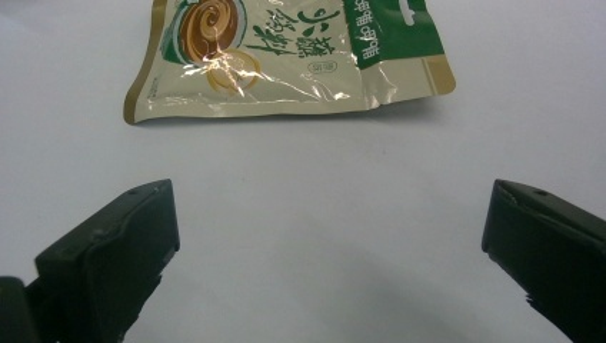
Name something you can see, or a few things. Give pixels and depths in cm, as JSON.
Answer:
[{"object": "pouch", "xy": [286, 59], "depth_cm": 18.2}]

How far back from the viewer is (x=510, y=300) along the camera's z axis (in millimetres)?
130

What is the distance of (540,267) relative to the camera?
0.069m

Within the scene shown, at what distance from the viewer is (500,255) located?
0.260ft

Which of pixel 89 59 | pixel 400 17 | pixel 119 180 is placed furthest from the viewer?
pixel 89 59

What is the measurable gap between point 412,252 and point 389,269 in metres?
0.014

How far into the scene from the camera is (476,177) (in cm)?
15.9

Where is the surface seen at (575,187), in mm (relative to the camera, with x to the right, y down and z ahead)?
(138, 9, 156)

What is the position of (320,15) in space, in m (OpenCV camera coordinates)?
(0.012, -0.101, 0.200)

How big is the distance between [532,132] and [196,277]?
19.2cm

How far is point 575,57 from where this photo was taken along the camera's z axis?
0.669ft

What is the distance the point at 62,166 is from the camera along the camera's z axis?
0.160 meters

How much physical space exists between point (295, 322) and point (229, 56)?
0.144m

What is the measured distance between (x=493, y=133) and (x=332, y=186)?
0.322ft

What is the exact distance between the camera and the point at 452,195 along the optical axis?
154 millimetres

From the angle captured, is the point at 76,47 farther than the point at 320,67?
Yes

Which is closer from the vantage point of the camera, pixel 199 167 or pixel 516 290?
pixel 516 290

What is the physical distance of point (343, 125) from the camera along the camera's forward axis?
174 millimetres
